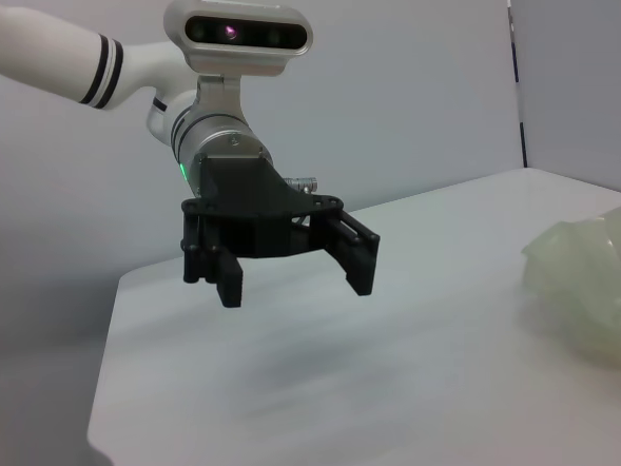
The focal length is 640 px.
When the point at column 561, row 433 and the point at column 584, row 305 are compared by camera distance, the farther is the point at column 584, row 305.
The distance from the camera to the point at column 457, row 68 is 34.5 inches.
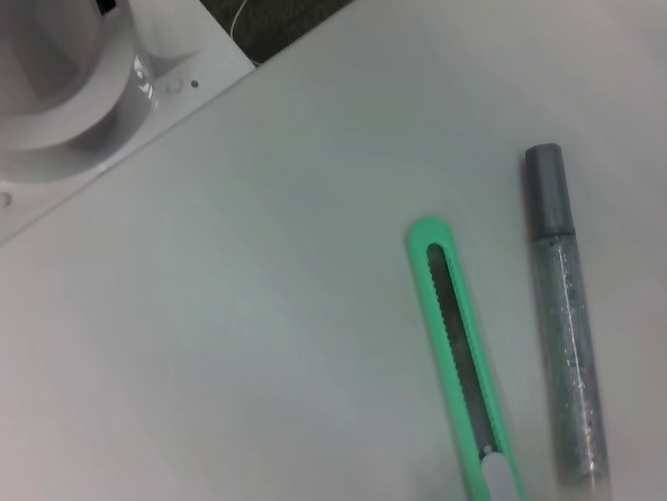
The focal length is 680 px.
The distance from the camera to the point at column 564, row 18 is 10.0 inches.
